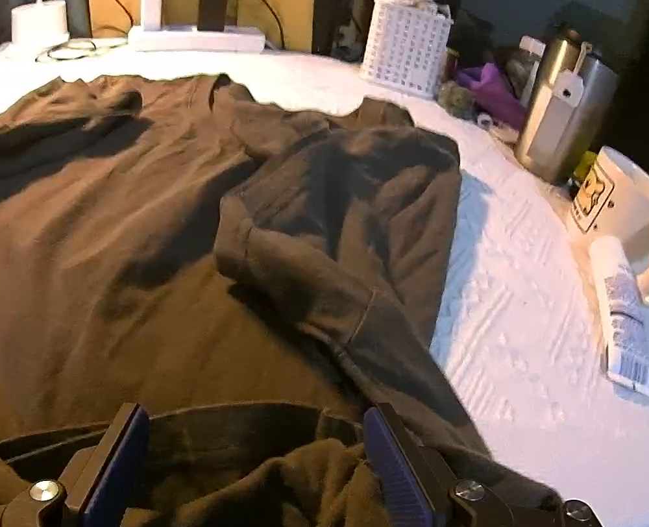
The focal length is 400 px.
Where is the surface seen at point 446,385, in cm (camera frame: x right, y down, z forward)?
(5.1, 4.7, 15.2)

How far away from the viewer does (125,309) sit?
159mm

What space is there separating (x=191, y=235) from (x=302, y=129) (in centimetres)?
10.9

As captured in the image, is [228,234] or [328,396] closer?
[328,396]

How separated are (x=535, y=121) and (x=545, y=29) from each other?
42.4cm

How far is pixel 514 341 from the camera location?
200 mm

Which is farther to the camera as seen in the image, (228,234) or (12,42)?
(12,42)

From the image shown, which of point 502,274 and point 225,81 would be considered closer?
point 502,274

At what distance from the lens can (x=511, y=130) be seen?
44.0 centimetres

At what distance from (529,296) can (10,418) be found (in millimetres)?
279

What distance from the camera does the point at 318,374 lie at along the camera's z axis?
0.158m

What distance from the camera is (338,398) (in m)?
0.153

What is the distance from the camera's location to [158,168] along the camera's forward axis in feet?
0.784

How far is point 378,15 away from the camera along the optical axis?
41.8cm

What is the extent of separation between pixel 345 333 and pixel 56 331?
4.81 inches

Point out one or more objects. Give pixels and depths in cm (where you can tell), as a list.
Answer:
- shirt (104, 228): 19.0 cm
- mug (630, 202)

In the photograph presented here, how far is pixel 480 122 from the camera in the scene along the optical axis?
0.446 m

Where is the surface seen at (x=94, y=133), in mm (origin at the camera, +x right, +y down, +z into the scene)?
(-158, -99, 242)
